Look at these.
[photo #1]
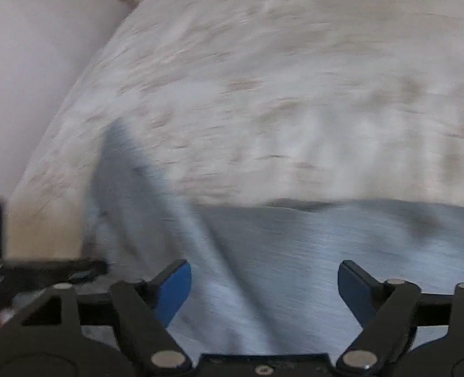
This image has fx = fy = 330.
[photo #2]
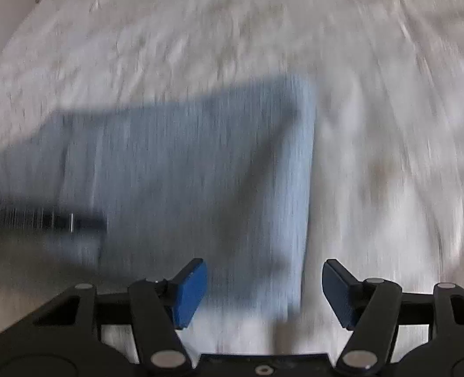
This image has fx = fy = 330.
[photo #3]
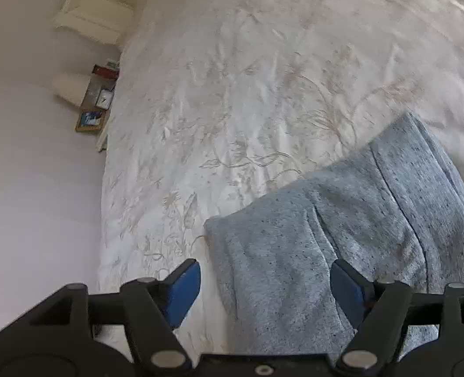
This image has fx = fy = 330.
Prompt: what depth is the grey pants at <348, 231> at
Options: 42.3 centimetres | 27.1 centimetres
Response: 27.1 centimetres

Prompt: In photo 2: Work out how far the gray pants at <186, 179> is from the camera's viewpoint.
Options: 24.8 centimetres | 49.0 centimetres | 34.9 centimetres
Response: 24.8 centimetres

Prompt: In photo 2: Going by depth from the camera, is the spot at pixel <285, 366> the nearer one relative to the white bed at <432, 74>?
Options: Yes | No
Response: Yes

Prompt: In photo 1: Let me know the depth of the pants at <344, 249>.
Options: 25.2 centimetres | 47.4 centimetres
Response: 25.2 centimetres

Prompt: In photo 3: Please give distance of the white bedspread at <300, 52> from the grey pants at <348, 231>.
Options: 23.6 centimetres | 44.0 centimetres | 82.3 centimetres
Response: 23.6 centimetres

